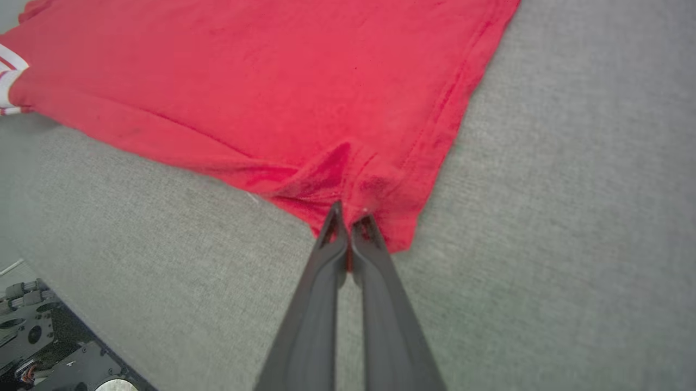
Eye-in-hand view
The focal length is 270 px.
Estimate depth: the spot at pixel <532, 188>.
128 millimeters.
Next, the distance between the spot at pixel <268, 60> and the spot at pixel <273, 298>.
About 149 millimeters, straight-line.
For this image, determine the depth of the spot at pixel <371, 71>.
161 millimeters.
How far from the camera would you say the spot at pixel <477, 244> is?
Roughly 123 millimeters.
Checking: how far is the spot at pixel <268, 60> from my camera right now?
176 millimeters, roughly.
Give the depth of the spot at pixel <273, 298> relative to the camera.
132 millimeters from the camera.
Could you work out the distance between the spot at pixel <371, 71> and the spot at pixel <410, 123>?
44 millimeters or so.
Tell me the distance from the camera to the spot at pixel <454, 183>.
It's roughly 133 millimeters from the lens.
